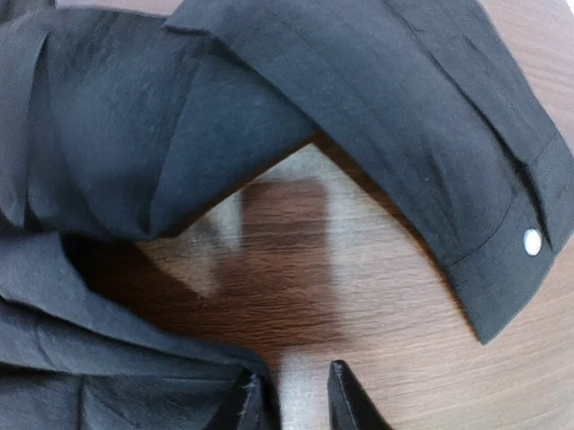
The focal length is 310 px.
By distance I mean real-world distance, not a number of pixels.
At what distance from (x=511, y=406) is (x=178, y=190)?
0.684 feet

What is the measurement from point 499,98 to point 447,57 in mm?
34

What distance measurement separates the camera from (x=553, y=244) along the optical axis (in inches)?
4.63

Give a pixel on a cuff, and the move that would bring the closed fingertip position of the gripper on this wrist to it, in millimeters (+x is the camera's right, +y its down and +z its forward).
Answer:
(502, 260), offset (96, -33, 24)

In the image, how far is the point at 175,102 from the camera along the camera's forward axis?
0.344 ft

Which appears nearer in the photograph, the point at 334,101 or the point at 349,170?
the point at 334,101

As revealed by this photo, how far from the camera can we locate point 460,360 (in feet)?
0.393

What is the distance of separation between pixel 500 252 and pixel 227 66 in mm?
141

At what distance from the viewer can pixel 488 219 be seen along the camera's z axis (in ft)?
0.375

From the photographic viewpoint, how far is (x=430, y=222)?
0.115 m

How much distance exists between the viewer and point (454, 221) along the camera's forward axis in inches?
4.46

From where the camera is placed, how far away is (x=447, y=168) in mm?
104

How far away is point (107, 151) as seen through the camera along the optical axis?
102 millimetres

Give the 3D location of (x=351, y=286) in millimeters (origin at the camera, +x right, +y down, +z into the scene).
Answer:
(24, 30, 120)

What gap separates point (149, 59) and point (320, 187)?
0.091m

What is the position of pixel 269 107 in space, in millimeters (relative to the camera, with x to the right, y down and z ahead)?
(-8, -36, 101)
